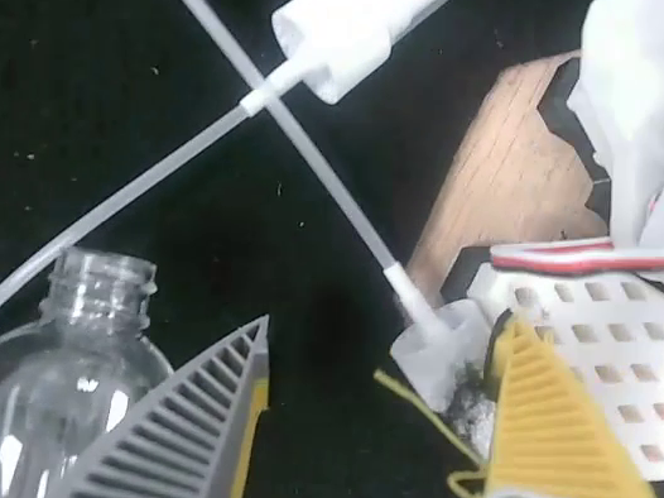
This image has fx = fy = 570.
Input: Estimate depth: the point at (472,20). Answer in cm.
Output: 15.3 cm
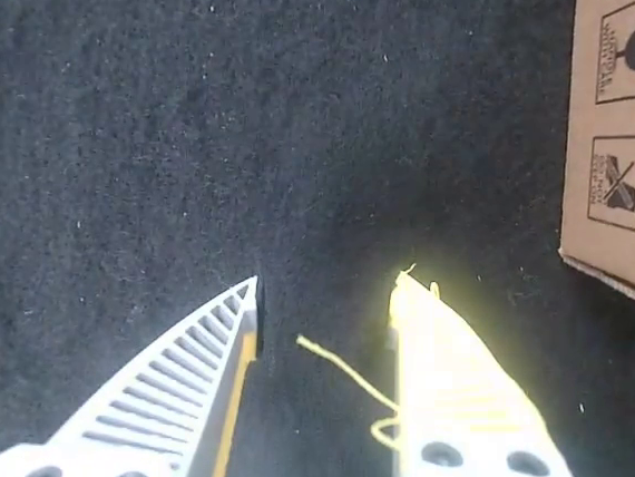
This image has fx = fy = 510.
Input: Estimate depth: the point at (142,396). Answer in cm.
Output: 8.9 cm
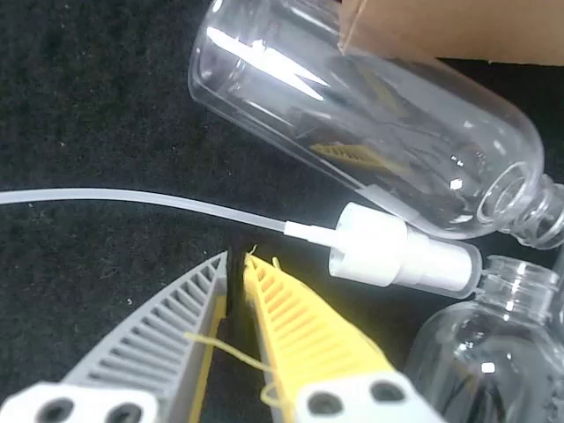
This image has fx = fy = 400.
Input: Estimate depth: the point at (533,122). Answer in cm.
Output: 13.9 cm
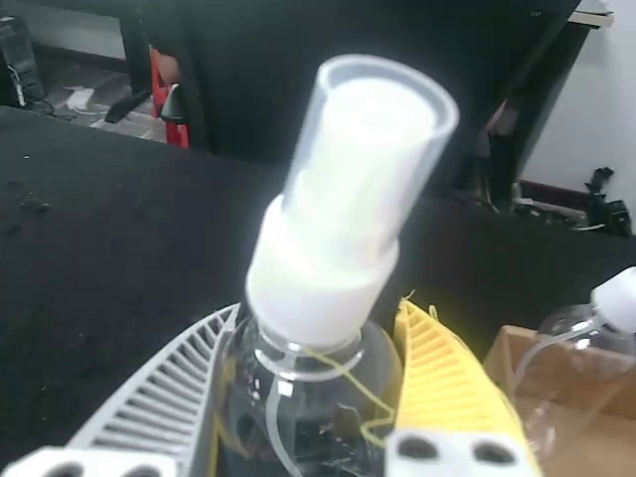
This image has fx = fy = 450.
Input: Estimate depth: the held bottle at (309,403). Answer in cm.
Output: 9.7 cm
